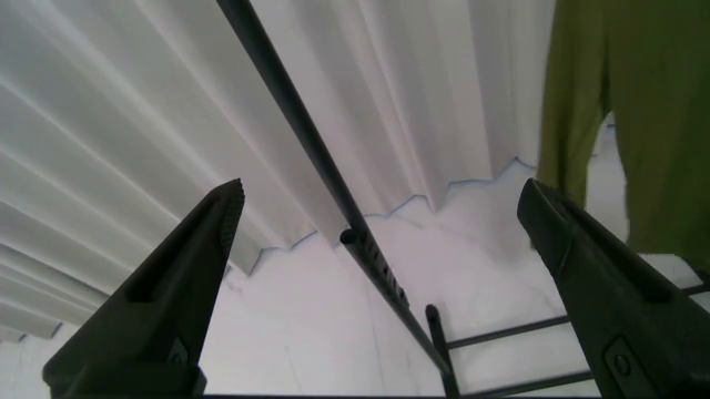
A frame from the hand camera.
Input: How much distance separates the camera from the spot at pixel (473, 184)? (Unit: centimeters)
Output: The spot at pixel (473, 184) sits 134.1 centimeters from the camera.
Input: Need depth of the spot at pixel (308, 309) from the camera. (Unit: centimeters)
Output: The camera sees the spot at pixel (308, 309) at a depth of 125.7 centimeters.
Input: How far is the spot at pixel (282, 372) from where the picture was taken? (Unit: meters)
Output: Seen from the camera, the spot at pixel (282, 372) lies at a depth of 1.148 meters.
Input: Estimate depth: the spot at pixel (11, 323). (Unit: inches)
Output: Relative to the camera, the spot at pixel (11, 323) sits at a depth of 57.3 inches.
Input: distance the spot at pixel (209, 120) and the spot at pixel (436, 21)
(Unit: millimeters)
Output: The estimated distance from the spot at pixel (436, 21) to the spot at pixel (209, 120) is 658 millimeters.
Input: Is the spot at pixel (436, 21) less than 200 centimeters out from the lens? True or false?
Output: true
